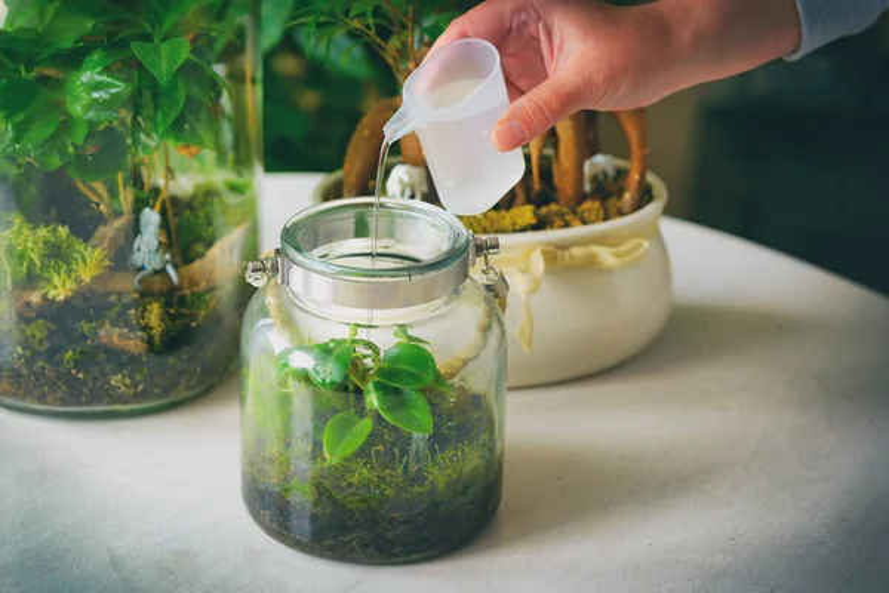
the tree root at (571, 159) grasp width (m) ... 0.016
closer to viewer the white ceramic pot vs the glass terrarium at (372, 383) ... glass terrarium
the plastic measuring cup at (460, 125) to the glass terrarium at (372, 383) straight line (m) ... 0.112
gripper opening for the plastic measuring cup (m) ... 0.049
